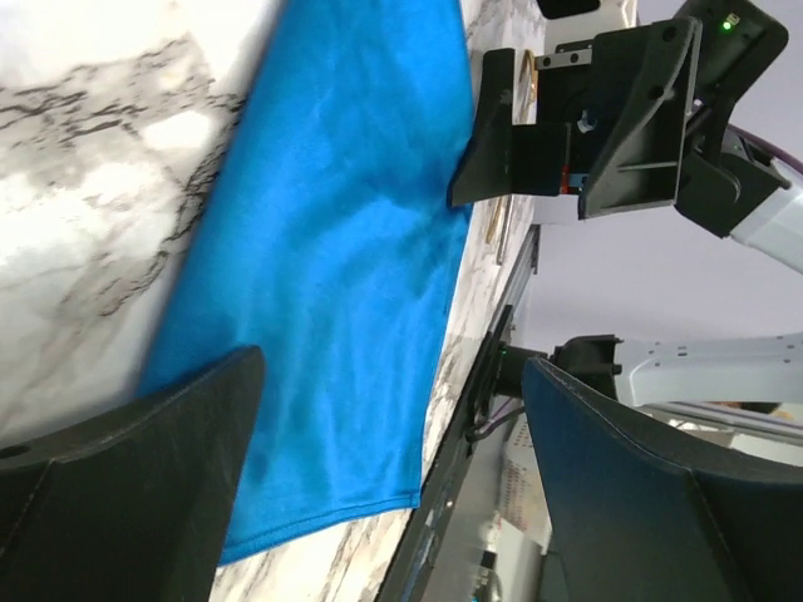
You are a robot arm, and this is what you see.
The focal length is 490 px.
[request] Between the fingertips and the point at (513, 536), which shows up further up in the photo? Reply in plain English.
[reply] The fingertips are further up in the photo.
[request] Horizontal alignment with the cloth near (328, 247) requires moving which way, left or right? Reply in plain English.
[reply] The answer is left.
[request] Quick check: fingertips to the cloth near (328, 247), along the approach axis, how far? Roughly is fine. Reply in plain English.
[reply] 54 mm from the fingertips.
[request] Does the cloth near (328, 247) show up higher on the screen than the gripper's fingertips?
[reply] Yes.
